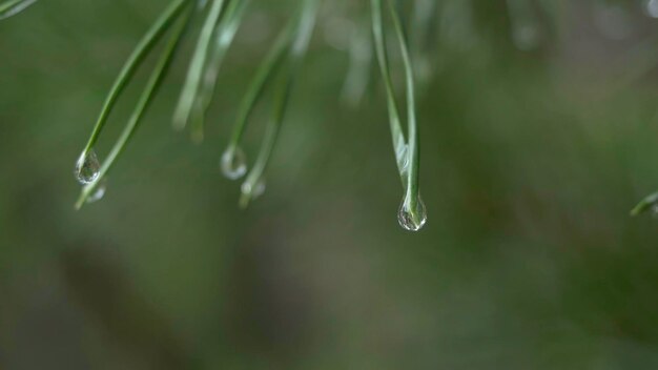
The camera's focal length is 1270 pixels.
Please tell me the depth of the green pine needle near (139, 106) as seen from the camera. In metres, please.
0.132 m.
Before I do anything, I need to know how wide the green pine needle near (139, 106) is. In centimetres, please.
Maybe 0.1 cm.
